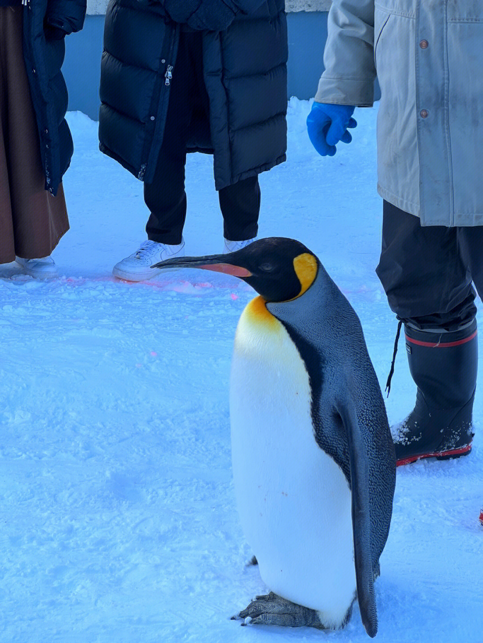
<question>Which has the larger distance to the camera, the black rubber boot @ [439, 394] or the dark trousers @ [175, 159]?</question>
<answer>the dark trousers</answer>
<question>how about the blue rubber glove @ [329, 126], is it farther than 1.6 m from the camera
Return a boolean.</question>
<answer>true</answer>
<question>So how far away from us is point [404, 488] in this picture, in metres?</question>
<answer>3.01 m</answer>
